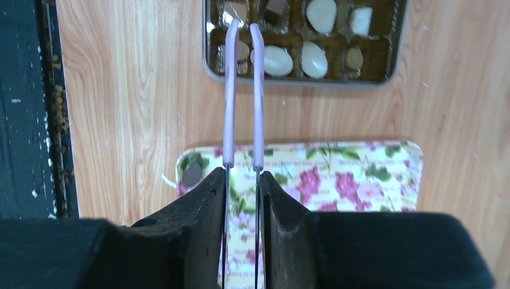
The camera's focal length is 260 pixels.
lateral delta fingertips to the floral tray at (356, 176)
a) 137 mm to the left
b) 137 mm to the right
b
find the forward offset of the floral tray from the fingertips along the tool axis
a) 163 mm
b) 94 mm
b
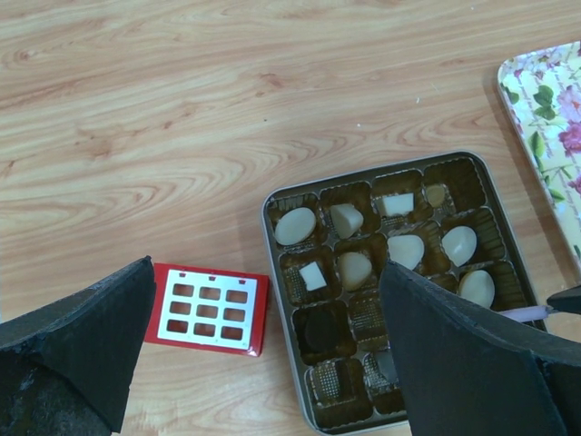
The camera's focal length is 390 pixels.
lateral delta fingertips to the floral tray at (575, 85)
a) 296 mm to the right
b) 296 mm to the left
a
find the forward offset of the floral tray from the fingertips along the tool axis
a) 260 mm
b) 442 mm
a
